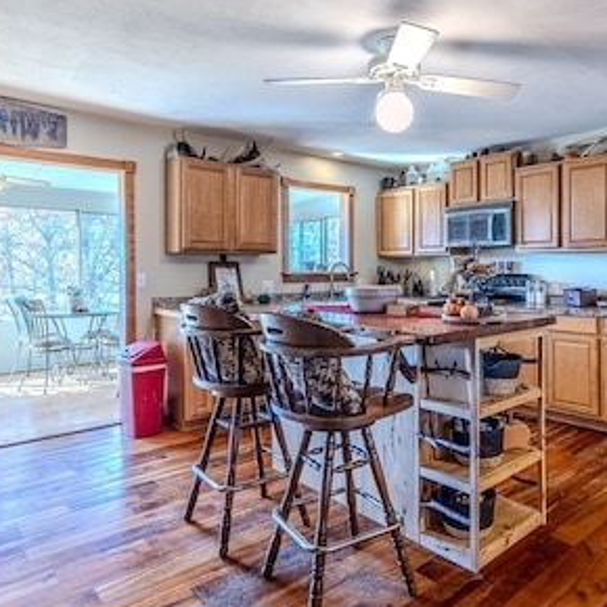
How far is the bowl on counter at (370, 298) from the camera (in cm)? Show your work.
Endpoints: (344, 293), (402, 293)
Actual size ~ 28.4 cm
Size in the image = 402 - 344 = 58 px
Focal length ~ 540 px
Depth = focal length * actual size / size in the image = 540 * 28.4 / 58 = 264.4 cm
